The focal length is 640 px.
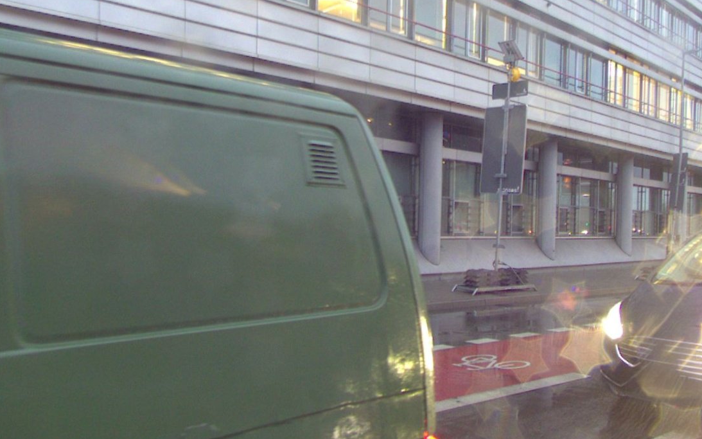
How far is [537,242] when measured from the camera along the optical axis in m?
21.0

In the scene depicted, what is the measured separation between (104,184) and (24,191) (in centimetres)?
18

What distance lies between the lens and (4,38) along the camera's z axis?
1295mm

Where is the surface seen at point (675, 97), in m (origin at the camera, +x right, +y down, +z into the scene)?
(13.80, -4.99, 26.77)

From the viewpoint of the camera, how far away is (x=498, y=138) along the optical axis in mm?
15154

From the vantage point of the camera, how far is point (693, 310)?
4.82 metres

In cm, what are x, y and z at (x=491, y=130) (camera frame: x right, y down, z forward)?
(339, -206, 1533)

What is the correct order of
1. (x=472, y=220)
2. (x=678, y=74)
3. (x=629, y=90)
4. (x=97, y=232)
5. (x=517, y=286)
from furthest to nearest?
(x=678, y=74), (x=629, y=90), (x=472, y=220), (x=517, y=286), (x=97, y=232)

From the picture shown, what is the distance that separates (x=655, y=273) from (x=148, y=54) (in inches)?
218

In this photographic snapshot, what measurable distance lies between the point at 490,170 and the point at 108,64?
47.5 ft

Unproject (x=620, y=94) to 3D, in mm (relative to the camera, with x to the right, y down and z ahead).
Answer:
(10029, -4439, 23447)

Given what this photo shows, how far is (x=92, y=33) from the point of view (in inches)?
57.8

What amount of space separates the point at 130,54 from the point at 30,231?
487 mm

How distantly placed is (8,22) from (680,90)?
34465mm

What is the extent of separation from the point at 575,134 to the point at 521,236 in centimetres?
378

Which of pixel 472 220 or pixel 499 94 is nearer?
pixel 499 94

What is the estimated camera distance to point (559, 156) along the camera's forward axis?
2096 cm

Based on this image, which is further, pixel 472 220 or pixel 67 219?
pixel 472 220

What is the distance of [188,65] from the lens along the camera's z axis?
5.37 feet

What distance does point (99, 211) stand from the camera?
1250 millimetres

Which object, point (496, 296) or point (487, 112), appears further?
point (487, 112)

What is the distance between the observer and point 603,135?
22.3 metres

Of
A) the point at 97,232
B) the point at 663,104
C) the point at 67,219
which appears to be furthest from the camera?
the point at 663,104
